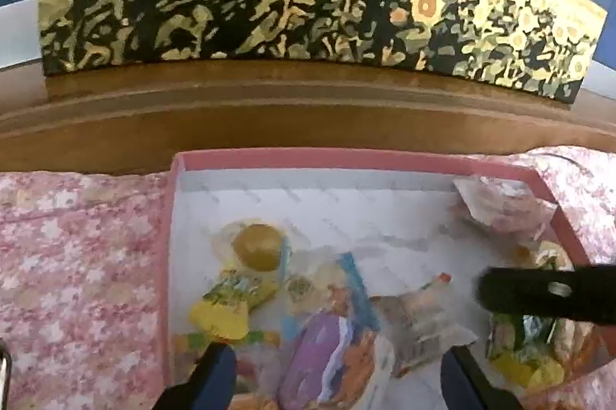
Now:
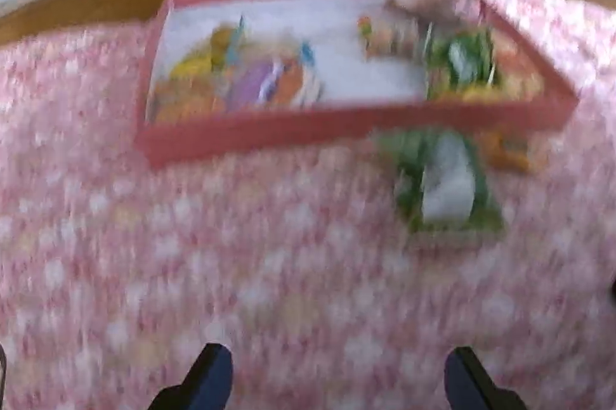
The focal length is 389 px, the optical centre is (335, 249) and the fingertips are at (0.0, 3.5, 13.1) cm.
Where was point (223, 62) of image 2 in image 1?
[266, 314]
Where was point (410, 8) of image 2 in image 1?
[483, 226]
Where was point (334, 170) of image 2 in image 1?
out of view
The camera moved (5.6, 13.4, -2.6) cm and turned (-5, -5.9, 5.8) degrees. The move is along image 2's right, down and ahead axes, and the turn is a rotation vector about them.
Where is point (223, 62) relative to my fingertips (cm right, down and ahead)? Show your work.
Match in image 1: (266, 314)
Lens distortion: too large to triangulate
Estimated depth ≈ 21.5 cm
Right of the camera ≈ -6.9 cm
Down from the camera ≈ -11.6 cm
From the fingertips = (right, down, depth) − fingertips = (-6.9, -11.6, 21.5) − (0.0, 3.5, 13.1) = (-6.9, -15.1, 8.4) cm
Between the fingers? no
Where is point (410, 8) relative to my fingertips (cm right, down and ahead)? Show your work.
Match in image 1: (483, 226)
Lens distortion: too large to triangulate
Estimated depth ≈ 24.6 cm
Right of the camera ≈ 5.6 cm
Down from the camera ≈ -17.9 cm
From the fingertips = (right, down, depth) − fingertips = (5.6, -17.9, 24.6) − (0.0, 3.5, 13.1) = (5.6, -21.4, 11.5) cm
Between the fingers? no
